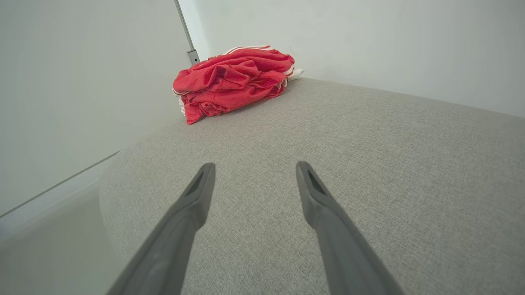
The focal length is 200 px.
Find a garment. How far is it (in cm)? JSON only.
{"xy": [234, 80], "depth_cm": 35.9}
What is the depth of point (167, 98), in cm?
103.8
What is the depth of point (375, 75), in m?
0.534
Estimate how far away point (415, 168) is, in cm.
19.7
